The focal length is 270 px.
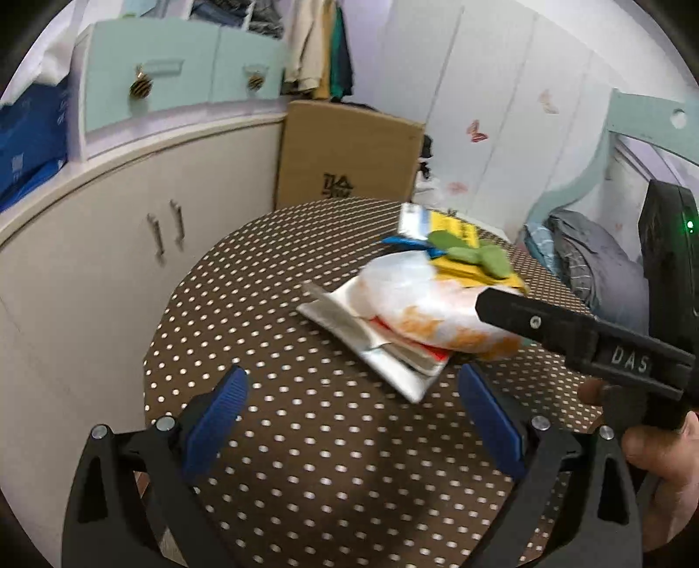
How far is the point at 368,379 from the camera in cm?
17.6

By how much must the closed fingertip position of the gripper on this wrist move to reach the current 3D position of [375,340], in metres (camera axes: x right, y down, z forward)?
(0.016, -0.004, 0.038)

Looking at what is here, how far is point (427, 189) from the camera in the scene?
1.217 m

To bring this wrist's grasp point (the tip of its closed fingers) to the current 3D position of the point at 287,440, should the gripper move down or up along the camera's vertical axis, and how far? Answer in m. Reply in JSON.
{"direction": "down", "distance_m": 0.049}

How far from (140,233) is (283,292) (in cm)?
40.9

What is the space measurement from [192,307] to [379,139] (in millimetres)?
735

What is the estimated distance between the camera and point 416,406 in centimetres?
16.5

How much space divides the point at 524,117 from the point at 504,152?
0.856 ft

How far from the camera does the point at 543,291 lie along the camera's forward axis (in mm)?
328

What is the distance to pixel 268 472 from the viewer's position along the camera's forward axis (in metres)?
0.115

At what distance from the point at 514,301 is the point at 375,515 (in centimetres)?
13.2

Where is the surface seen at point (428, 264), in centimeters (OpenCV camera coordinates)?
(5.9, -2.1, 20.0)

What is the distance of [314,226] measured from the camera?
12.48 inches

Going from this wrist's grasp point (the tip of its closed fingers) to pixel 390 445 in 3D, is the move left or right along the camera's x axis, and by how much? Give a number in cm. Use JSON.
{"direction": "right", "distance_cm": 2.4}

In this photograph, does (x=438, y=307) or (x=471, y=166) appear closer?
(x=438, y=307)

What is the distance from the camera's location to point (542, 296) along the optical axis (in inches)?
12.48

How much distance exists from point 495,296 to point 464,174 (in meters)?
1.480

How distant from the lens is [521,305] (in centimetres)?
10.8

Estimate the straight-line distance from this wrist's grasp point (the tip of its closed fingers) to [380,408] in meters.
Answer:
0.053

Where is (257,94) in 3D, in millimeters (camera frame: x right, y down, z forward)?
(-307, -645, 665)

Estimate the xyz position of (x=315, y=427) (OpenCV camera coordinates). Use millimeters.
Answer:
(-21, 79, 142)

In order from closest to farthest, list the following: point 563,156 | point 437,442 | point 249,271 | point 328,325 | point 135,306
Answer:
1. point 437,442
2. point 328,325
3. point 249,271
4. point 135,306
5. point 563,156

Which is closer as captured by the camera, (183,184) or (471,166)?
(183,184)

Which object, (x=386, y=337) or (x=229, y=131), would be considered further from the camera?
(x=229, y=131)

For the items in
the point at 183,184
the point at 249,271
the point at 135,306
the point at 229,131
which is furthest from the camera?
the point at 229,131

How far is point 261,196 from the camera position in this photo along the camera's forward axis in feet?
2.695

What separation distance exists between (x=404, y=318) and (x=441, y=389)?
63mm
